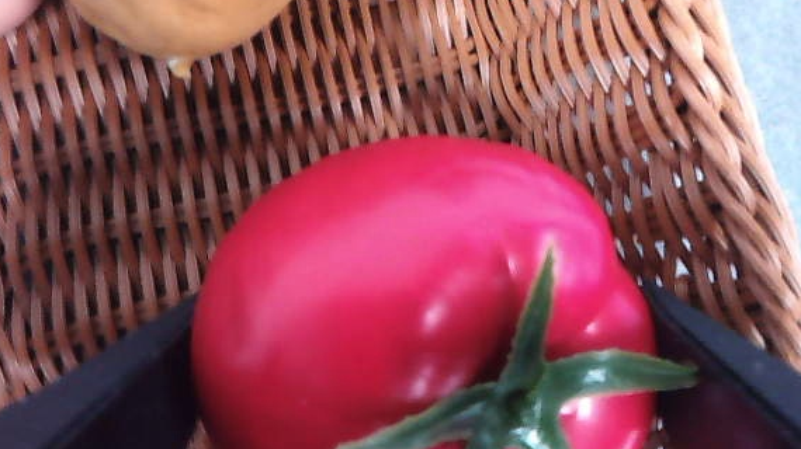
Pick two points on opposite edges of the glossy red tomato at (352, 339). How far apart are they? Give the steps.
Actual size ≈ 6.8 cm
Opposite edges: (202, 414), (603, 214)
Size in pixels = √((603 - 202)² + (414 - 214)²) = 448 px
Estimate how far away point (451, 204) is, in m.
0.091
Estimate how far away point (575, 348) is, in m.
0.093
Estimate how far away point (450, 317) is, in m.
0.084
